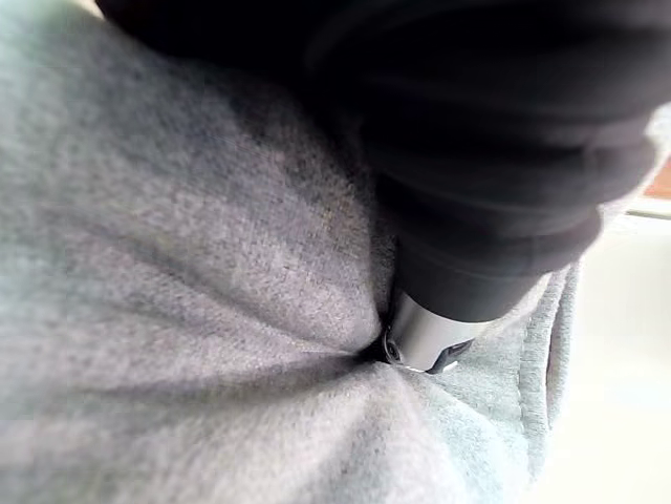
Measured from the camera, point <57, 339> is 0.060 m away.
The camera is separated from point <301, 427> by 0.082 m.
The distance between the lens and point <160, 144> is 0.062 m.
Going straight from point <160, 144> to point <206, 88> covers 0.015 m.
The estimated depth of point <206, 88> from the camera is 0.066 m.
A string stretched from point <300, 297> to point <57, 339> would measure 0.047 m.
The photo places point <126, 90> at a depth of 0.060 m.
